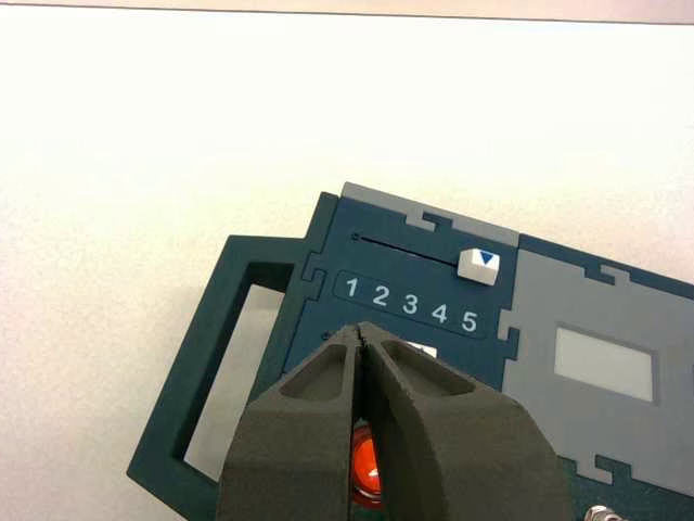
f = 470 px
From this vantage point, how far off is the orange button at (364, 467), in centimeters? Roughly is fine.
19
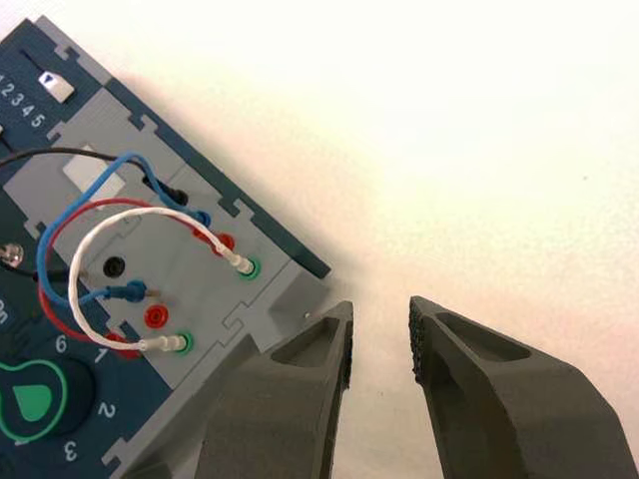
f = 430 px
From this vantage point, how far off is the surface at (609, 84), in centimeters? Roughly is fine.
30
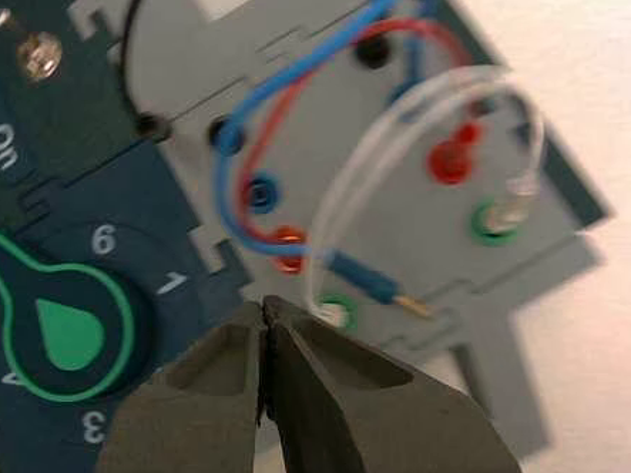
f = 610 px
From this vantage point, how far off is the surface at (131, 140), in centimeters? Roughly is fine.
20
